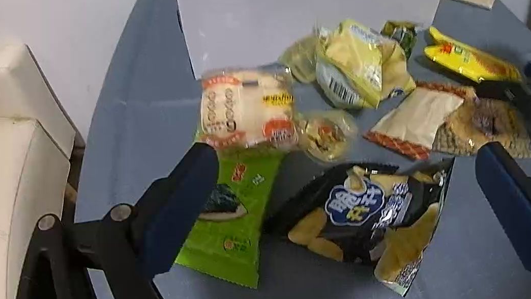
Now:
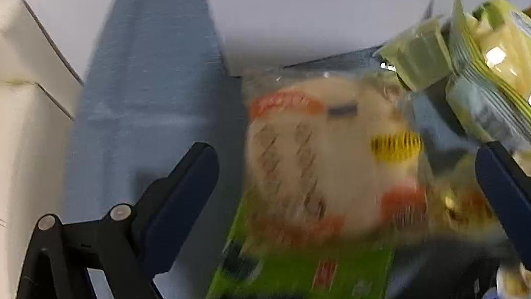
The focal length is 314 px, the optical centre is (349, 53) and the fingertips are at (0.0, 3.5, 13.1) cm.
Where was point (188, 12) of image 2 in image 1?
[172, 44]
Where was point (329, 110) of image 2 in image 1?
[243, 83]
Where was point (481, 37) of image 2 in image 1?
[332, 41]
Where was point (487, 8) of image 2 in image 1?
[339, 26]
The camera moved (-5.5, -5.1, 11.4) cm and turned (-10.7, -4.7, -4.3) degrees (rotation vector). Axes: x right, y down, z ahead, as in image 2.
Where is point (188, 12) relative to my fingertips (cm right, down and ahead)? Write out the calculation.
Match in image 1: (172, 44)
Lens distortion: large, but it mostly cancels out here
Without the rotation = (172, 44) rotated by (10.7, 4.7, 4.3) degrees = (204, -26)
Shift in y = -26 - 12 = -38 px
Pixels from centre = -26 - 53 = -79 px
Depth = (focal length * move down - pixels from centre * move ahead) / shift = (314 * (-5.1) - (-79) * 11.4) / (-38) = (-1601.4 - (-900.6)) / (-38) = -700.8 / (-38) = 18.4 cm
Right of the camera ≈ -10.5 cm
Down from the camera ≈ -2.7 cm
From the fingertips = (right, down, depth) - fingertips = (-10.5, -2.7, 18.4) - (0.0, 3.5, 13.1) = (-10.5, -6.2, 5.3) cm
Between the fingers? no
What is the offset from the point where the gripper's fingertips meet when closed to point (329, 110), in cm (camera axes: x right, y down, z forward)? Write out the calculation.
Match in image 1: (243, 83)
Lens distortion: small
Without the rotation = (243, 83) rotated by (10.7, 4.7, 4.3) degrees = (271, 17)
Shift in y = 17 - 110 = -93 px
Pixels from centre = 17 - 53 = -36 px
Depth = (focal length * move down - pixels from centre * move ahead) / shift = (314 * (-5.1) - (-36) * 11.4) / (-93) = (-1601.4 - (-410.4)) / (-93) = -1191 / (-93) = 12.8 cm
Right of the camera = (x - centre x) * depth / focal length = (329 - 349) * 12.8 / 314 = -0.8 cm
Down from the camera = (y - centre y) * depth / focal length = (110 - 53) * 12.8 / 314 = 2.3 cm
From the fingertips = (right, down, depth) - fingertips = (-0.8, 2.3, 12.8) - (0.0, 3.5, 13.1) = (-0.8, -1.2, -0.3) cm
Between the fingers? maybe
